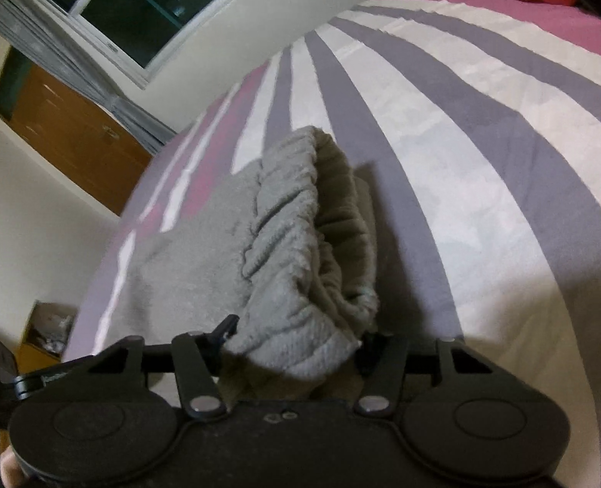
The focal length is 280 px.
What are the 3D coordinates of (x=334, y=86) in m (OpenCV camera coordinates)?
(0.049, -0.222, 0.357)

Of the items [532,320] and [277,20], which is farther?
[277,20]

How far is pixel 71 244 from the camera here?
1.90m

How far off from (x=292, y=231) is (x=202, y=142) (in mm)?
657

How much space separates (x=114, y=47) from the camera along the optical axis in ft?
4.36

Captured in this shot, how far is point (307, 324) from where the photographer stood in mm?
88

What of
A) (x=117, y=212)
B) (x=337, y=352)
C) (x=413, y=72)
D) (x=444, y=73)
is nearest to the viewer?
(x=337, y=352)

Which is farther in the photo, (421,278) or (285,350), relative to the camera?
(421,278)

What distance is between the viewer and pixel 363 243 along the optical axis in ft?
0.42

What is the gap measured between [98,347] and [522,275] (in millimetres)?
603

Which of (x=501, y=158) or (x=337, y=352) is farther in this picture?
(x=501, y=158)

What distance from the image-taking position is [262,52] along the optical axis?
152.0 centimetres

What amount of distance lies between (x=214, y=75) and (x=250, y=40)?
1.111 ft

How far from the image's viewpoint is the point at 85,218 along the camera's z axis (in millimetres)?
2110

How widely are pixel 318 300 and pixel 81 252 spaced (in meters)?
2.70

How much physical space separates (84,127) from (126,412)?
255.0cm

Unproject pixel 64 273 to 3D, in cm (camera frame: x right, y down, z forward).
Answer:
(-195.6, 22.9, 175.0)

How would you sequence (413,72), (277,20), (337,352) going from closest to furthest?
(337,352), (413,72), (277,20)

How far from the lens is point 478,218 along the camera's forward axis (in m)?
0.14

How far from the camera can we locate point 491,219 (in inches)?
5.15

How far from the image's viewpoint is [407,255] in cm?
15.5

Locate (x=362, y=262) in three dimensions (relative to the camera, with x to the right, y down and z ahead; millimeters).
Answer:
(27, 8, 124)

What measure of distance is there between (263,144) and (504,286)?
0.35 metres
